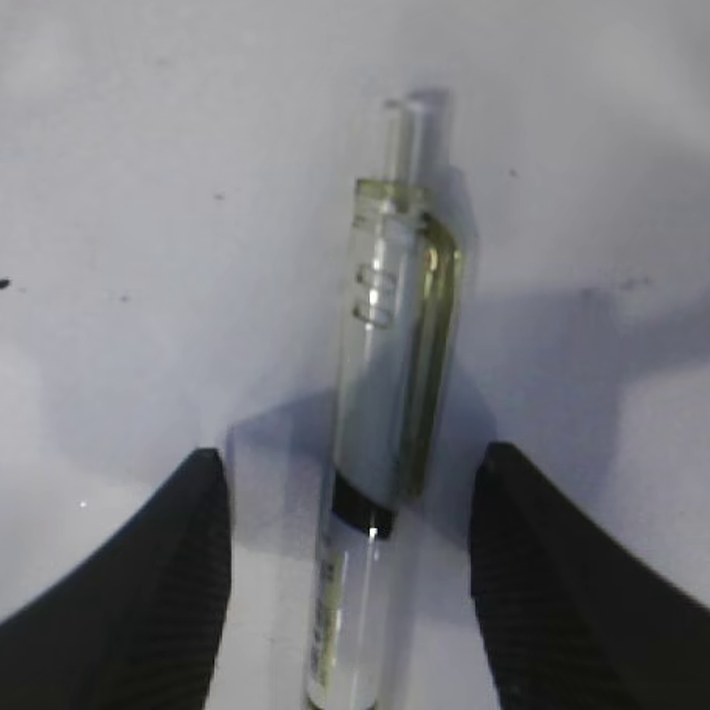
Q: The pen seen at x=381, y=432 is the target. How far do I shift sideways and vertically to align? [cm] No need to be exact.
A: Right: 1 cm / up: 1 cm.
